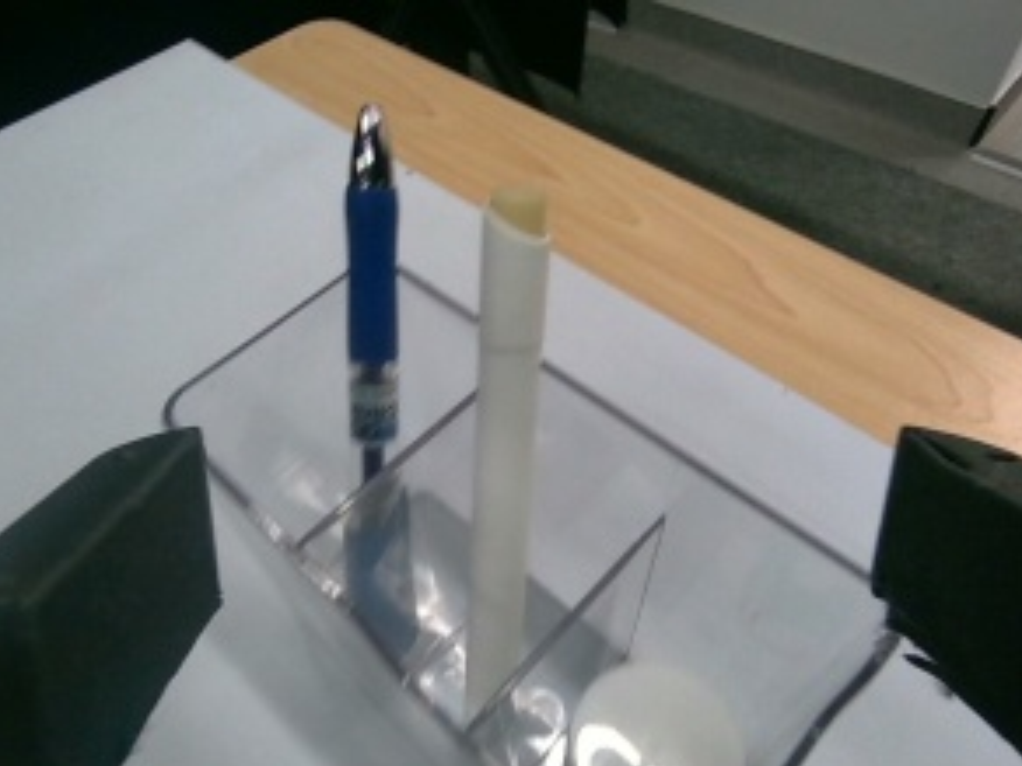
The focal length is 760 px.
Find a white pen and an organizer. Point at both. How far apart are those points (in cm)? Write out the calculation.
White pen: at (505, 459), depth ≈ 15.3 cm
Organizer: at (264, 362), depth ≈ 16.4 cm
Gap in the image plane ≈ 5.6 cm
Depth gap = 16.4 - 15.3 = 1.1 cm
Distance = √(gap in the image plane² + depth gap²) = √(5.6² + 1.1²) = 5.7 cm
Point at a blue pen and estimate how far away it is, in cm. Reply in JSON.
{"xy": [372, 264], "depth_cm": 16.2}
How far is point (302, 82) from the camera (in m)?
0.456
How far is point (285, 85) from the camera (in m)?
0.455
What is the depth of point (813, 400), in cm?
29.1
